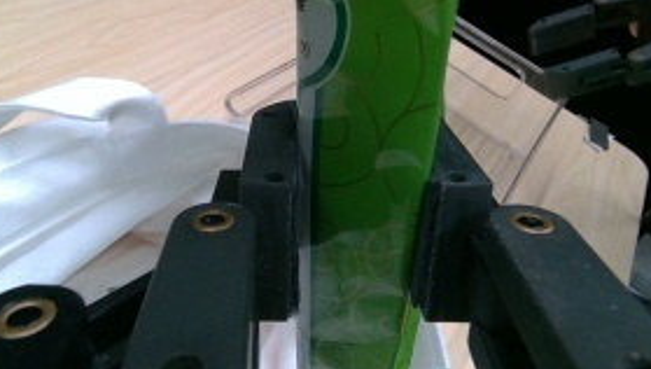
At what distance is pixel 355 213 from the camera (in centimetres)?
8.7

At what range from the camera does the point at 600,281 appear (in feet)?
0.217

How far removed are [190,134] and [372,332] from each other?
14.6 cm

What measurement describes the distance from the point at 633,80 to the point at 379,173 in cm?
27.4

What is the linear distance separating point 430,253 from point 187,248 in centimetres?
4.1

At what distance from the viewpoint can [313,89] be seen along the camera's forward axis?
3.07 inches

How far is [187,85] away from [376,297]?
0.326 metres

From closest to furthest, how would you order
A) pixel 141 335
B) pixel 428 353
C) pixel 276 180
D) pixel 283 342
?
pixel 141 335
pixel 276 180
pixel 428 353
pixel 283 342

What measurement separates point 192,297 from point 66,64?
358mm

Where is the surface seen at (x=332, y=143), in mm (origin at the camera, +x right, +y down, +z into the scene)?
(1, -7, 81)

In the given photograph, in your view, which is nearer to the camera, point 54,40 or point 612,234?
point 54,40

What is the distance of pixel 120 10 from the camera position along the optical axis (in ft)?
1.366

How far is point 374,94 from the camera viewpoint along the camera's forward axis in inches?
2.97

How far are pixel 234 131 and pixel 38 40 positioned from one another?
9.46 inches

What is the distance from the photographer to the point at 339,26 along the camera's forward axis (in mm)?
71

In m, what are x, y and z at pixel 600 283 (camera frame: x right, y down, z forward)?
(0.035, 0.012, 0.065)

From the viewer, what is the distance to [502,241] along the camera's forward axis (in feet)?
0.243

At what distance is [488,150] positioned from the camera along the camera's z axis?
0.459m

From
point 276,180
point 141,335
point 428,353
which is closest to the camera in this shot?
point 141,335

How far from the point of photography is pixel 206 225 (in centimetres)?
7.7

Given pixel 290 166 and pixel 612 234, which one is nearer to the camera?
pixel 290 166

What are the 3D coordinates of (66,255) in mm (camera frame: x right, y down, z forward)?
(-108, 30, 211)

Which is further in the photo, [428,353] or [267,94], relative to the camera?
[267,94]
